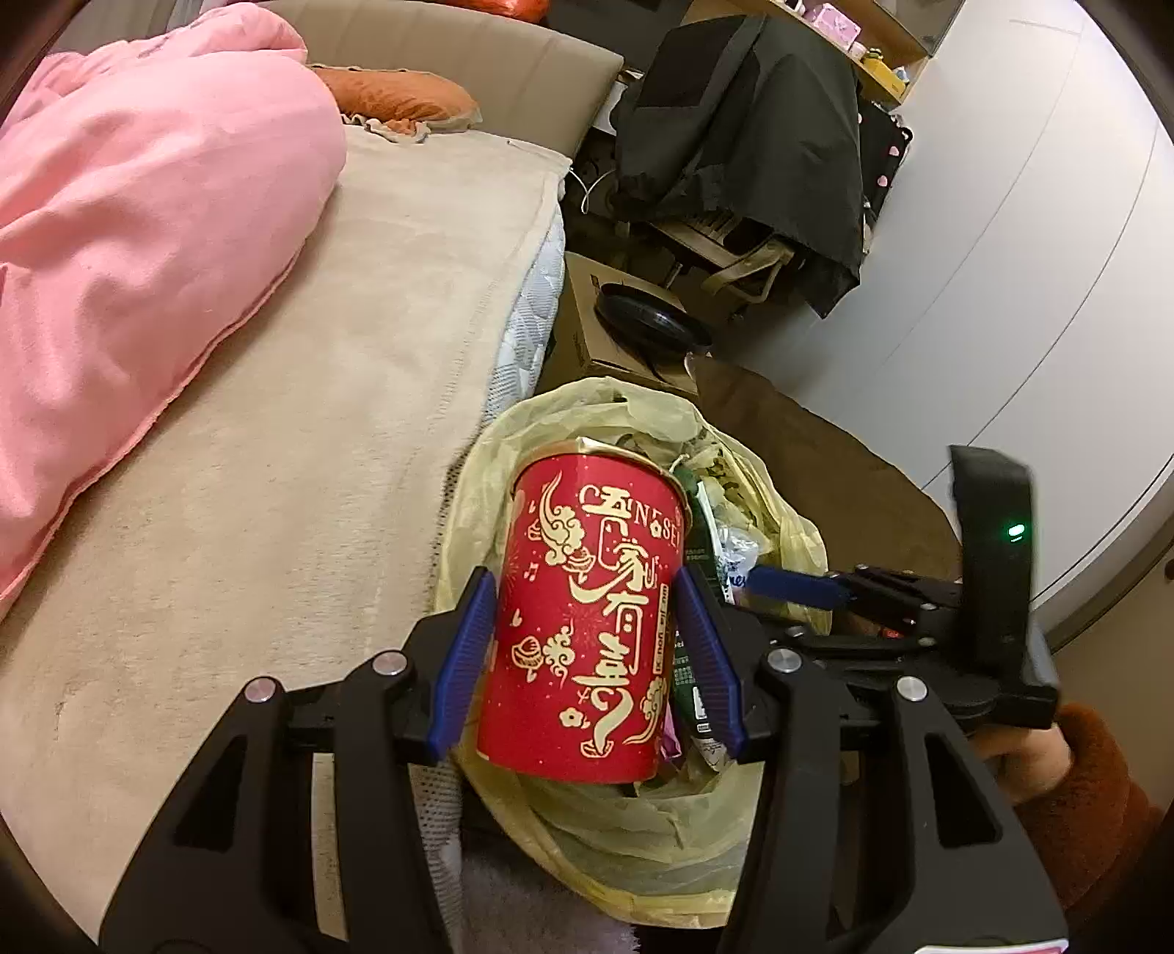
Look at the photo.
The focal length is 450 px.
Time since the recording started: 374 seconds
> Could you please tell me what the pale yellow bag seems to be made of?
It seems to be made of thin plastic.
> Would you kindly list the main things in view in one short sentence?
There is a bed with a pink blanket and an orange pillow, a red container held in a gripper, a yellowish bag of rubbish, a cardboard box and a dark jacket over a chair.
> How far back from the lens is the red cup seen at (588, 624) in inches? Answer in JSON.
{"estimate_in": 3.8}
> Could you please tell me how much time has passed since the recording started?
374 seconds
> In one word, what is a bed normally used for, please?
Sleeping
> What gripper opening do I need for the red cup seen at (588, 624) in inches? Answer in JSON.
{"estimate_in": 1.7}
